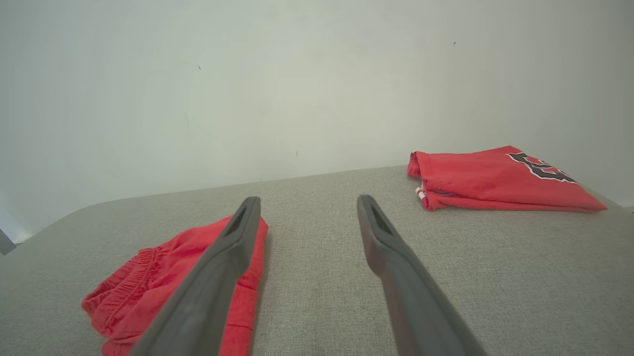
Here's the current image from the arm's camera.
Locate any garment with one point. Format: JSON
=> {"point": [163, 281]}
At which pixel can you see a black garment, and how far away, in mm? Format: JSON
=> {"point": null, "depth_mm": null}
